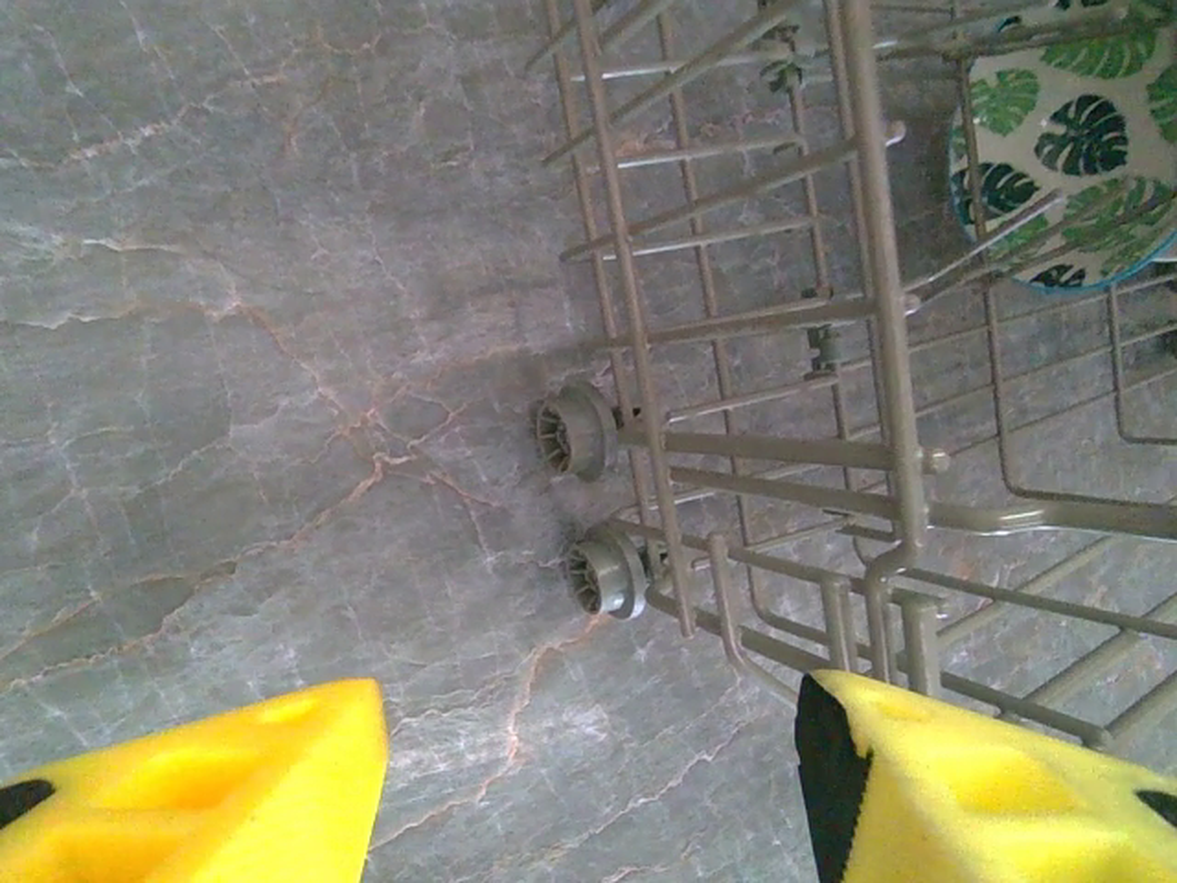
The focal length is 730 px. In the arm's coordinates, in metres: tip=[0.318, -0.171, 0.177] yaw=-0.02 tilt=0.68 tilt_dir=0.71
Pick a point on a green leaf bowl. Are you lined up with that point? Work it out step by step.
Green leaf bowl: pixel (1067, 155)
Going straight down, the gripper lands at: (332, 545)
Offset right in the picture ≈ 0.311 m
Offset up in the picture ≈ 0.159 m
Picture right, in the arm's axes = (cos(yaw), sin(yaw)) = (cos(-0.02), sin(-0.02)) = (1.000, -0.020)
Picture up, in the arm's axes = (-sin(yaw), cos(yaw)) = (0.020, 1.000)
Move = offset right × picture right + offset up × picture up = 0.311 × (1.000, -0.020) + 0.159 × (0.020, 1.000) = (0.314, 0.153) m
Goal = tip + move = (0.318, -0.171) + (0.314, 0.153) = (0.632, -0.018) m
Length of the move = √(0.314² + 0.153²) = 0.349 m
Lined up (within 0.02 m)? 0.349 ≥ 0.02, so no
